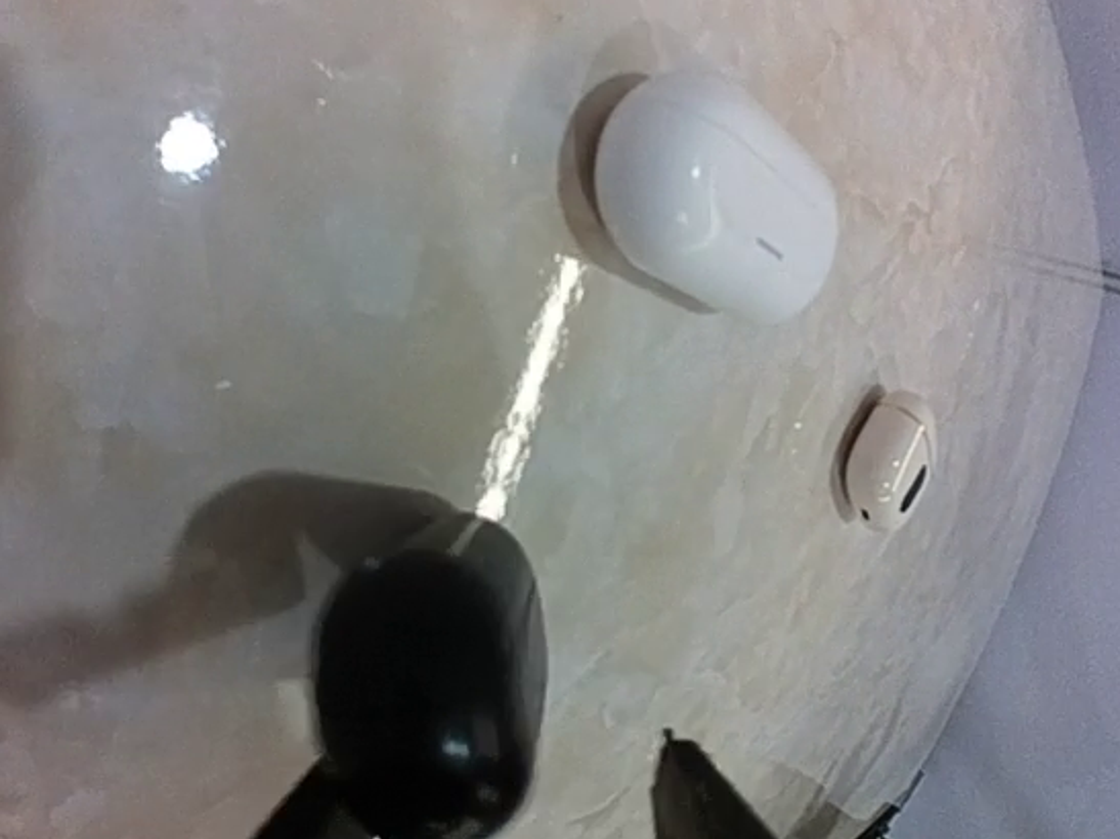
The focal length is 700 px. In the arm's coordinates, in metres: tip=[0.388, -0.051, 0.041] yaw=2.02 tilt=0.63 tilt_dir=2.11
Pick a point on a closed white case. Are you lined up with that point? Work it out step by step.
Closed white case: at (715, 224)
Going straight down, the gripper lands at: (376, 627)
Gap right in the picture ≈ 0.060 m
Gap up in the picture ≈ 0.072 m
Picture right, in the arm's axes = (cos(yaw), sin(yaw)) = (cos(2.02), sin(2.02)) = (-0.434, 0.901)
Picture up, in the arm's axes = (-sin(yaw), cos(yaw)) = (-0.901, -0.434)
Move = gap right * picture right + gap up * picture up = 0.060 * (-0.434, 0.901) + 0.072 * (-0.901, -0.434) = (-0.091, 0.023) m
Goal = tip + move = (0.388, -0.051) + (-0.091, 0.023) = (0.297, -0.028) m
Distance to move = sqrt((-0.091)^2 + 0.023^2) = 0.094 m
Lined up (within 0.02 m)? 0.094 >= 0.02, so no
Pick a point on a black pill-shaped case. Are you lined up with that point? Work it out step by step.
Black pill-shaped case: at (431, 696)
Going straight down, the gripper lands at: (376, 627)
Gap right in the picture ≈ -0.017 m (measured in the arm's xy plane; from this camera angle, the point appears right of the landing spot)
Gap up in the picture ≈ 0.035 m (measured in the arm's xy plane; from this camera angle, the point appears below the landing spot)
Picture right, in the arm's axes = (cos(yaw), sin(yaw)) = (cos(2.02), sin(2.02)) = (-0.434, 0.901)
Picture up, in the arm's axes = (-sin(yaw), cos(yaw)) = (-0.901, -0.434)
Move = gap right * picture right + gap up * picture up = -0.017 * (-0.434, 0.901) + 0.035 * (-0.901, -0.434) = (-0.024, -0.031) m
Goal = tip + move = (0.388, -0.051) + (-0.024, -0.031) = (0.364, -0.082) m
Distance to move = sqrt((-0.024)^2 + (-0.031)^2) = 0.039 m
Lined up (within 0.02 m)? 0.039 >= 0.02, so no
